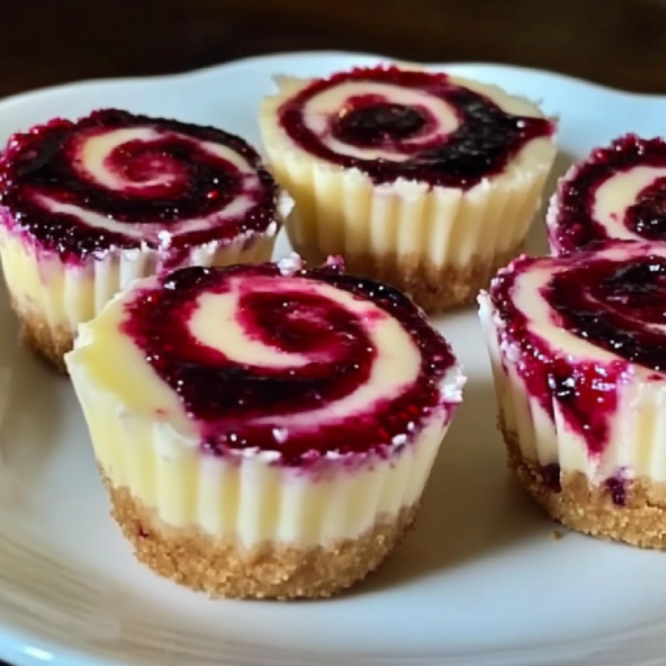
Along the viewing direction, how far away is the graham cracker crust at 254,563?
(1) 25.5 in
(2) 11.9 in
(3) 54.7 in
2
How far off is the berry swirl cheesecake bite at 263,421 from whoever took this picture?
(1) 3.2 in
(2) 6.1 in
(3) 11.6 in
3
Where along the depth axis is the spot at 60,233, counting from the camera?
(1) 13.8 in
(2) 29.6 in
1
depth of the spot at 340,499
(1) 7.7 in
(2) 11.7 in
2
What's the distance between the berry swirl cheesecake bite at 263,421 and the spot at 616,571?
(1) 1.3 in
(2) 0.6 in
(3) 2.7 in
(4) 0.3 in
3
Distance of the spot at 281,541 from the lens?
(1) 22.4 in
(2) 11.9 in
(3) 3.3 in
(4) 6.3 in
2
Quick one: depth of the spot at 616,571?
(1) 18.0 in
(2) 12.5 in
2
